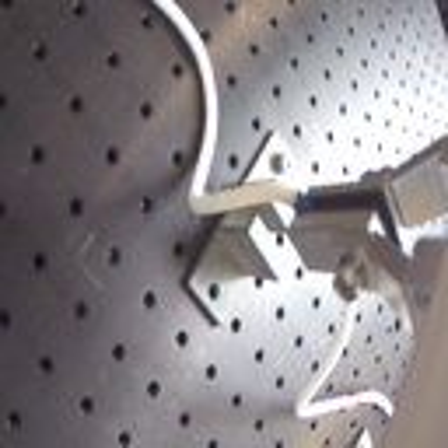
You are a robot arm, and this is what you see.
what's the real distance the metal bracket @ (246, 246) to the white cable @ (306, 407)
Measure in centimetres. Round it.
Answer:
It's about 11 cm.
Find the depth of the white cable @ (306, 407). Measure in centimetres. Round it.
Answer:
Roughly 24 cm from the viewpoint.
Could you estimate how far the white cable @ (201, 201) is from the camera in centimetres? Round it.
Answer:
Depth: 17 cm.
